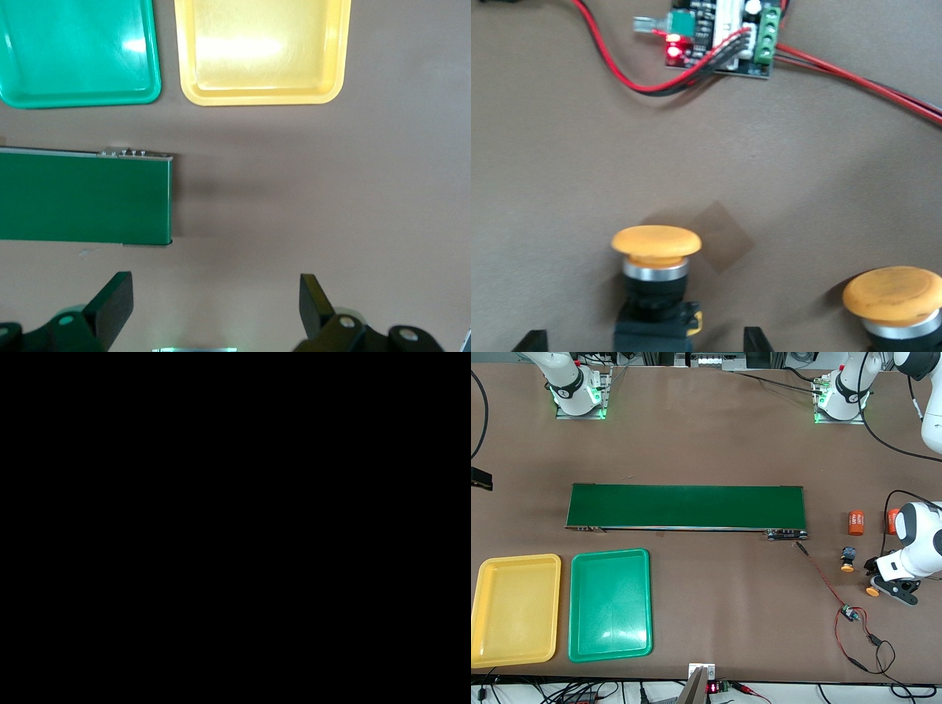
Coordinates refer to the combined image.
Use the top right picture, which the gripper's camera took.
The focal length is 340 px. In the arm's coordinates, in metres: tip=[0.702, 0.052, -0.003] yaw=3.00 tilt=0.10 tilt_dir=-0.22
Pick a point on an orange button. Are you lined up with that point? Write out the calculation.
Orange button: at (654, 313)
Where the gripper would land: (647, 336)
Error right in the image ≈ 0.006 m
Error up in the image ≈ 0.018 m
Image right, in the arm's axes = (cos(yaw), sin(yaw)) = (cos(3.00), sin(3.00)) = (-0.990, 0.141)
Image up, in the arm's axes = (-sin(yaw), cos(yaw)) = (-0.141, -0.990)
Move = error right × image right + error up × image up = 0.006 × (-0.990, 0.141) + 0.018 × (-0.141, -0.990) = (-0.008, -0.017) m
New position = tip + move = (0.702, 0.052) + (-0.008, -0.017) = (0.694, 0.035) m
Length of the move = √((-0.008)² + (-0.017)²) = 0.019 m
Lined up (within 0.02 m)? 0.019 < 0.02, so yes
